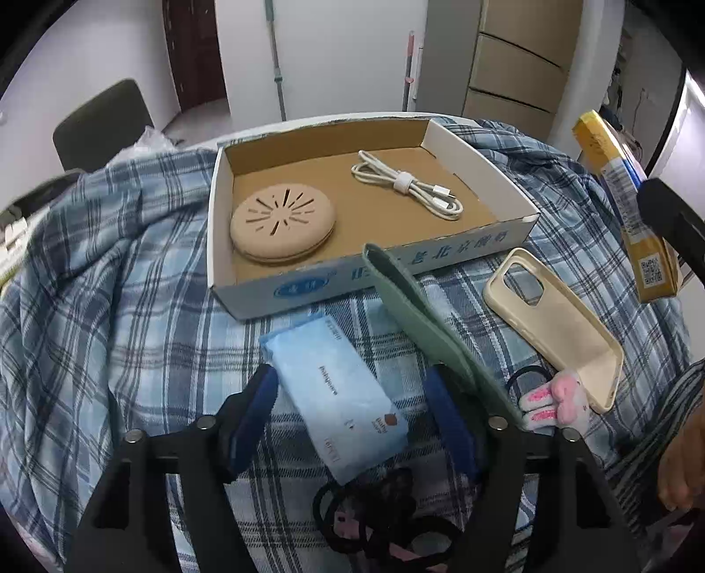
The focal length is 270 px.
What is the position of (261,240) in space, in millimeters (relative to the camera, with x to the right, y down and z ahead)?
(-62, -39, 175)

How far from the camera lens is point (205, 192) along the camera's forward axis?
222mm

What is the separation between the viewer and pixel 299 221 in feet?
0.620

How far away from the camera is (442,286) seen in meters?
0.180

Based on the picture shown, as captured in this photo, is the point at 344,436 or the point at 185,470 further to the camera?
the point at 344,436

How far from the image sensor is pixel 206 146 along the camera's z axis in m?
0.303

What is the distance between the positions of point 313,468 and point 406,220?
18.9 cm

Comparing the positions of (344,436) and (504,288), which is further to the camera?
(504,288)

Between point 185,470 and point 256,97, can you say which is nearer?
point 185,470

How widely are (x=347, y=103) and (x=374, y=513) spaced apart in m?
1.451

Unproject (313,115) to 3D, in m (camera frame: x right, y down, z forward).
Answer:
(-0.192, -0.895, 1.105)

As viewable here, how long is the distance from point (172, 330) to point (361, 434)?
0.135 metres

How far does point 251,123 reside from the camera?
3.493ft

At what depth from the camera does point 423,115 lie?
0.380m

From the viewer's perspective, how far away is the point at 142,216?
0.183 meters

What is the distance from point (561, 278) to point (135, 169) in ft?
1.394

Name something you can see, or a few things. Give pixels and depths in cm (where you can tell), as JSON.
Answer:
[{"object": "white cable", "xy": [410, 183]}, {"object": "green cloth strip", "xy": [418, 317], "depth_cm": 11.2}, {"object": "light blue tissue pack", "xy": [335, 392]}, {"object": "bow", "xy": [379, 511], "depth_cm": 10.1}, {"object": "cream phone case", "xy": [559, 321], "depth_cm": 16.5}, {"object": "open cardboard box", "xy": [309, 286], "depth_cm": 15.0}]

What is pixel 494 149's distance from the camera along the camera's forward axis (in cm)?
28.6
